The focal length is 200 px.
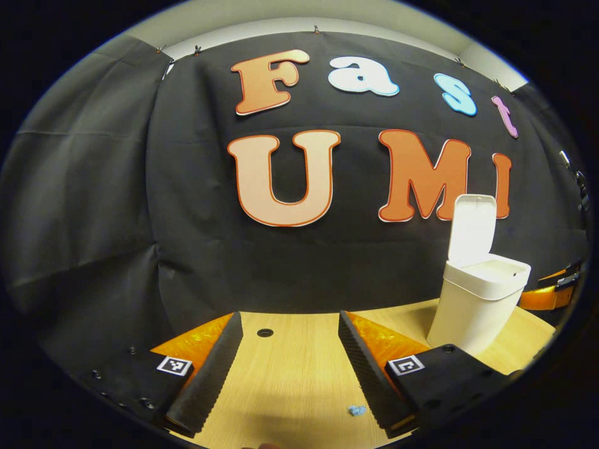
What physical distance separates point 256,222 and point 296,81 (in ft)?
1.75

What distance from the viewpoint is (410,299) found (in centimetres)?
61.3

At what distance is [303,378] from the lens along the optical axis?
0.34 meters

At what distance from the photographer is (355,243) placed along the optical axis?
57.8cm

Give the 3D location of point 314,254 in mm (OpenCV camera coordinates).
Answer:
(45, 103, 607)

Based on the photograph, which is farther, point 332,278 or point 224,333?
point 332,278

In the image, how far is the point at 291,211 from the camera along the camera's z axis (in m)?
0.58

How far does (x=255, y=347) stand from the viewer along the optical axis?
47.6 centimetres

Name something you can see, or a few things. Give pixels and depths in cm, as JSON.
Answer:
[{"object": "table", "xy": [291, 374], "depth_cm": 36.1}]

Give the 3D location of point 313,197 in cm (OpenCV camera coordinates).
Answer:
(4.0, -8.7, 55.7)

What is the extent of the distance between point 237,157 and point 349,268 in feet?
1.73

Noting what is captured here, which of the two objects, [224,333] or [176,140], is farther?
[176,140]

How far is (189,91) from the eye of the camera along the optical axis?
50.5 cm

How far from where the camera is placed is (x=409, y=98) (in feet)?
1.36

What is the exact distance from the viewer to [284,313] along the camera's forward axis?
68.8cm

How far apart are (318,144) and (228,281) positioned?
0.61 meters

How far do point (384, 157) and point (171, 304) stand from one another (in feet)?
2.80

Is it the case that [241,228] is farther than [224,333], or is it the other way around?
[241,228]
